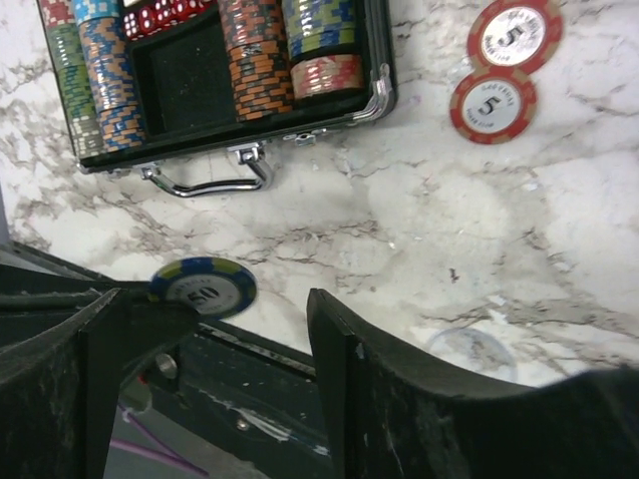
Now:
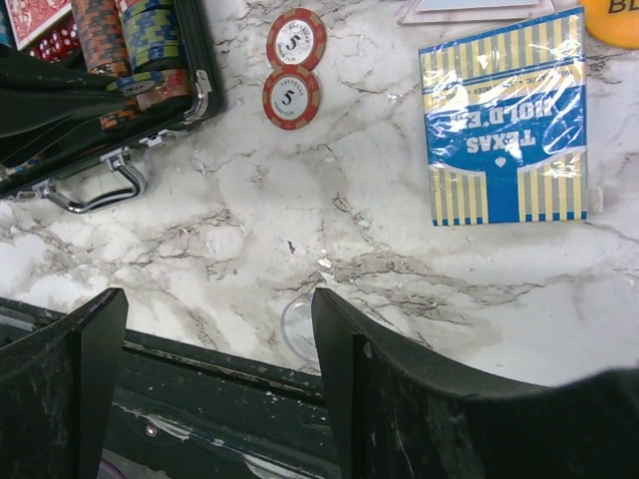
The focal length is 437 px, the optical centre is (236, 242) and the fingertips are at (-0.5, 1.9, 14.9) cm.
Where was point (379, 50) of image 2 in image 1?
out of view
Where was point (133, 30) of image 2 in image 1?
[302, 5]
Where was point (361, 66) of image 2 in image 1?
[609, 78]
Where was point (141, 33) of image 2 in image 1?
[314, 11]
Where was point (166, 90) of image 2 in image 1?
[335, 80]
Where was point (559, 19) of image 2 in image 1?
out of view
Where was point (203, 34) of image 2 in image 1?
[385, 15]
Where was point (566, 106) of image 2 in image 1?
out of view
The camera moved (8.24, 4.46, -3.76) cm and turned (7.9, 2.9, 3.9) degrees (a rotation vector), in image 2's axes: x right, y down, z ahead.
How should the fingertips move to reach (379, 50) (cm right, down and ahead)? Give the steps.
Match in image 1: out of view, so can't triangulate
Depth by eye ≈ 24.5 cm
Right of the camera ≈ 8.1 cm
Down from the camera ≈ -10.9 cm
From the fingertips = (right, down, depth) − fingertips = (8.1, -10.9, 24.5) − (-0.5, 1.9, 14.9) = (8.6, -12.8, 9.6) cm
Between the fingers? no
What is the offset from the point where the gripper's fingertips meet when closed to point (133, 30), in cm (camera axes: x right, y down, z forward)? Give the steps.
Match in image 1: (302, 5)
Lens distortion: small
With the camera's turn undone = (302, 5) rotated by (-7.9, -2.9, -3.9) degrees = (263, 76)
Parallax in x = 263 − 133 = 130 px
Pixels from centre = 263 − 236 = 27 px
Depth = (focal length × move right − pixels from centre × move ahead) / parallax = (437 × 8.24 − 27 × (-3.76)) / 130 = (3600.88 − (-101.52)) / 130 = 3702.4 / 130 = 28.5 cm
Right of the camera ≈ -6.7 cm
Down from the camera ≈ -14.0 cm
From the fingertips = (right, down, depth) − fingertips = (-6.7, -14.0, 28.5) − (-0.5, 1.9, 14.9) = (-6.2, -15.9, 13.6) cm
Between the fingers? no
